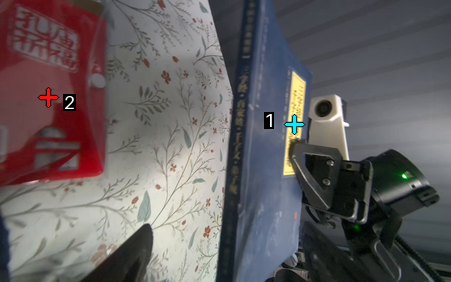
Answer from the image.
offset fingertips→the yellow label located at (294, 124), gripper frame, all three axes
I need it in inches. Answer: 2.6 in to the right, 1.3 in up and 3.0 in forward in the hand's frame.
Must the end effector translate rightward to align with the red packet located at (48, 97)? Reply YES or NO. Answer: NO
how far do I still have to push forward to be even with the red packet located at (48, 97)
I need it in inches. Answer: 2.4 in in the pointing direction.
